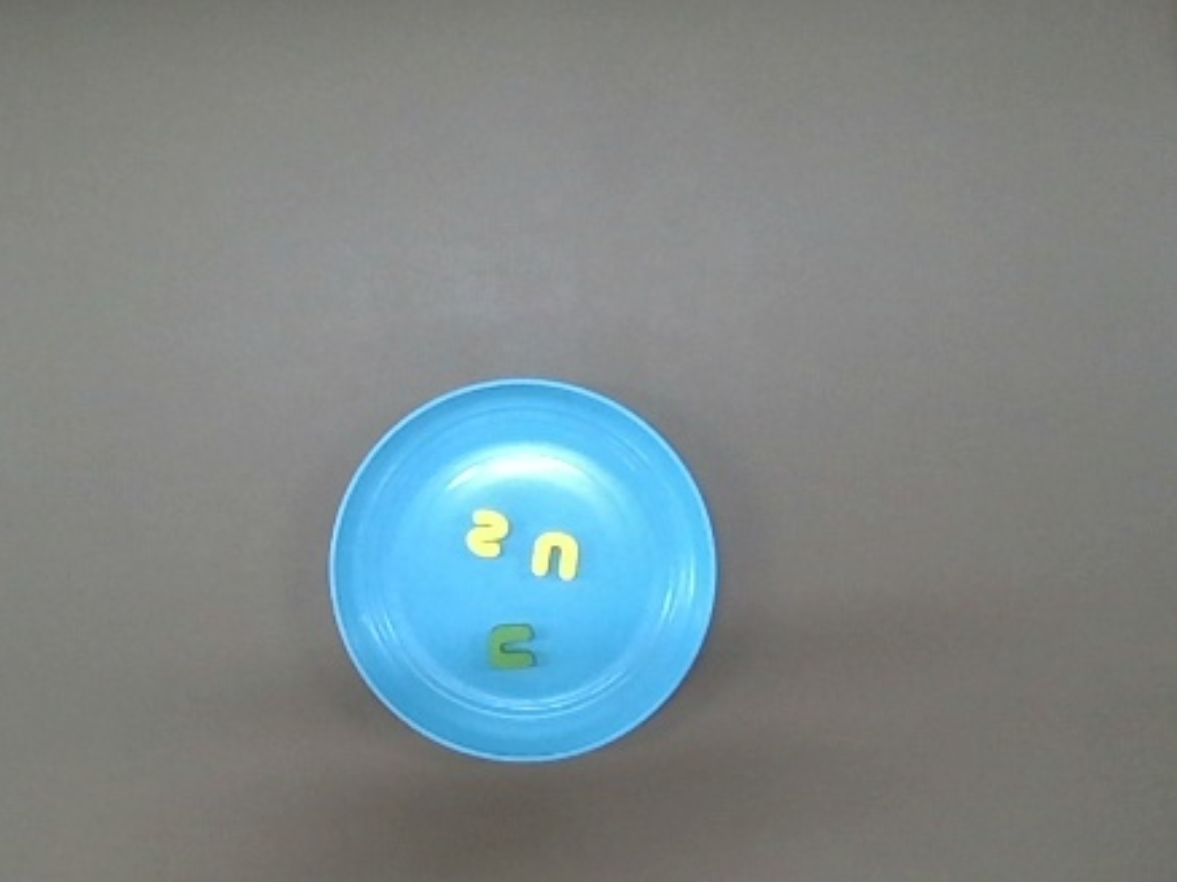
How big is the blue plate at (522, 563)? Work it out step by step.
Real span ≈ 19.7 cm
Opposite edges: (331, 570), (716, 570)
Span in pixels = 716 − 331 = 385 px
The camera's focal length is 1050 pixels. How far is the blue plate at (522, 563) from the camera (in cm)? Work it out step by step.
Depth = focal length × real span ÷ span in pixels = 1050 × 19.7 ÷ 385 = 53.7 cm
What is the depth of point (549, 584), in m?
0.550
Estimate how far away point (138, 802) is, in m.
0.576
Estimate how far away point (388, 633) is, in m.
0.549
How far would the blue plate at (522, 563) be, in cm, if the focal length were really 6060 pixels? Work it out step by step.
Depth = focal length × real span ÷ span in pixels = 6060 × 19.7 ÷ 385 = 310.1 cm
